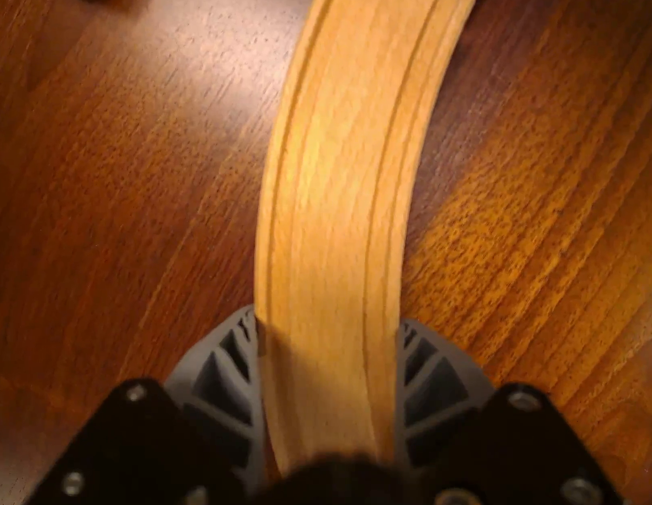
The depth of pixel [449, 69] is 4.6 in.
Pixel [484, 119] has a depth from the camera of 4.6 in.
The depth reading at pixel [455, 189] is 4.8 in.
